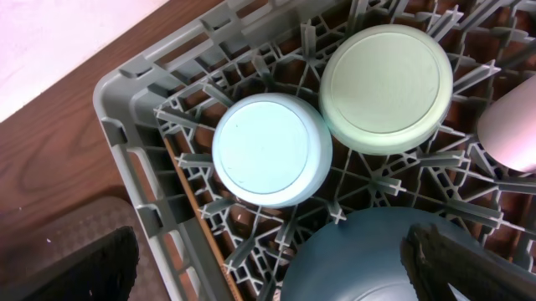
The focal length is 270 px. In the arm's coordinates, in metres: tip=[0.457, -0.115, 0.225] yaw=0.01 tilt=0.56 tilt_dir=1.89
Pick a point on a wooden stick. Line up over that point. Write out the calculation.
Wooden stick: at (185, 182)
Where the gripper would land: (298, 205)
Error right in the image ≈ -0.140 m
Error up in the image ≈ 0.018 m
Image right, in the arm's axes = (cos(yaw), sin(yaw)) = (cos(0.01), sin(0.01)) = (1.000, 0.010)
Image up, in the arm's axes = (-sin(yaw), cos(yaw)) = (-0.010, 1.000)
Move = error right × image right + error up × image up = -0.140 × (1.000, 0.010) + 0.018 × (-0.010, 1.000) = (-0.140, 0.017) m
Goal = tip + move = (0.457, -0.115) + (-0.140, 0.017) = (0.317, -0.098) m
Length of the move = √((-0.140)² + 0.017²) = 0.141 m
Lined up before the move (within 0.02 m)? 0.141 ≥ 0.02, so no
